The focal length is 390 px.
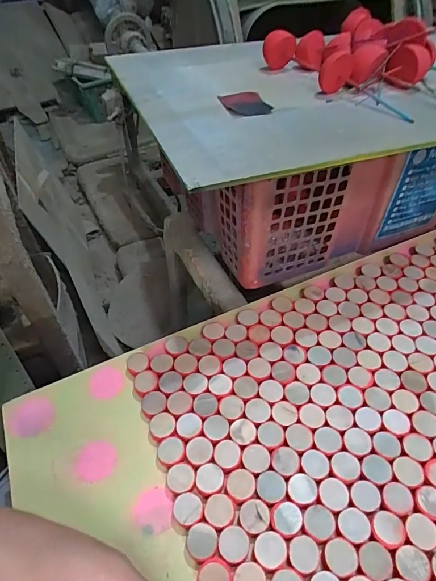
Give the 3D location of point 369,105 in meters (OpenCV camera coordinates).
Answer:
(0.147, -0.179, 0.375)

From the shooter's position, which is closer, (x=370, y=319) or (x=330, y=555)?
(x=330, y=555)

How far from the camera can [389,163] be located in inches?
15.09

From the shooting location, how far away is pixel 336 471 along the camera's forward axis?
0.295 metres

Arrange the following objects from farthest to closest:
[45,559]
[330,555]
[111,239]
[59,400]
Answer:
[111,239] > [59,400] > [330,555] > [45,559]

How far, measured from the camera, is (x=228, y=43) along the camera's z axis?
59.2cm

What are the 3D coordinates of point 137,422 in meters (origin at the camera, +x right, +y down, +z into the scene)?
(-0.071, 0.117, 0.341)

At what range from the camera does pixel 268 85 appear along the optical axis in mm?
448

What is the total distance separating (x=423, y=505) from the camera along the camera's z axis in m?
0.277

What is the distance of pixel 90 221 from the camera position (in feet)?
5.040

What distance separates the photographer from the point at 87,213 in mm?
1577

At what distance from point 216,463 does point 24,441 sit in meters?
0.167

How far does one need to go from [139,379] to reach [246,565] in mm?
169

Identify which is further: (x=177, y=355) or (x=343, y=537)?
(x=177, y=355)

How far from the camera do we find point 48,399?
14.10 inches

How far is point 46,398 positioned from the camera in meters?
0.359

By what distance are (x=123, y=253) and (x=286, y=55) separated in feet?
3.334

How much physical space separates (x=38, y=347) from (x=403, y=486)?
2.102 feet

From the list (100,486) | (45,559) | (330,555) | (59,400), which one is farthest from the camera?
(59,400)

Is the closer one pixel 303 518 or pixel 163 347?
pixel 303 518

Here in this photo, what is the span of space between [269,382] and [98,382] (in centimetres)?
16.2

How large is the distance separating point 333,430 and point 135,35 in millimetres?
1417

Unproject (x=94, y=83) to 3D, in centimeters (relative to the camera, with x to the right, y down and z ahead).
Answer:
(-60.6, -101.9, 190.1)
